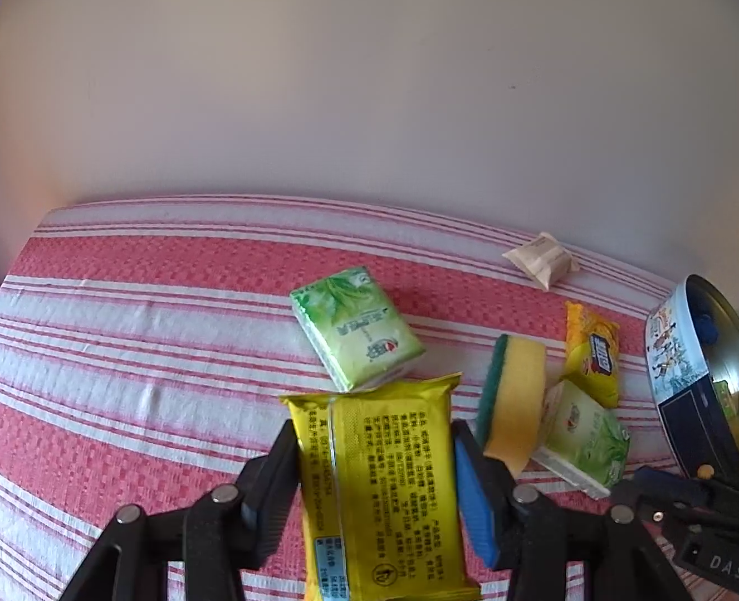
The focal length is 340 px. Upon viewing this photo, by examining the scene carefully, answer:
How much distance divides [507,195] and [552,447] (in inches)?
8.88

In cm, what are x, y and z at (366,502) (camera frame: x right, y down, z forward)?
(-0.1, 6.1, 9.1)

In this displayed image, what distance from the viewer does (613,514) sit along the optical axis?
0.184ft

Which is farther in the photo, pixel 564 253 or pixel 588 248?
pixel 588 248

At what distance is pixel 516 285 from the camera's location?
0.839 feet

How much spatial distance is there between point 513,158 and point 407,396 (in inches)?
9.48

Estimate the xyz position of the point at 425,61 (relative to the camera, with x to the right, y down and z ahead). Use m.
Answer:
(0.034, -0.160, 0.184)

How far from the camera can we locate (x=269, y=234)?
0.250 meters

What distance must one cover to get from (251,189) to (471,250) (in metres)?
0.187

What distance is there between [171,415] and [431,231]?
235 millimetres

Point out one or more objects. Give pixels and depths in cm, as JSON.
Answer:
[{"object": "large yellow packet", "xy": [385, 495], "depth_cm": 9.2}]

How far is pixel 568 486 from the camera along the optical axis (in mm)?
162

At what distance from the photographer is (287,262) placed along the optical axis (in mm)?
235

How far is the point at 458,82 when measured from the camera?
0.198 metres

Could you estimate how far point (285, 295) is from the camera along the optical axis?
219mm

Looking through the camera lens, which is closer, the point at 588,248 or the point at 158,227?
the point at 158,227

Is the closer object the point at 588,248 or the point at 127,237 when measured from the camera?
the point at 127,237

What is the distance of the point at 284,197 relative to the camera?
266 millimetres
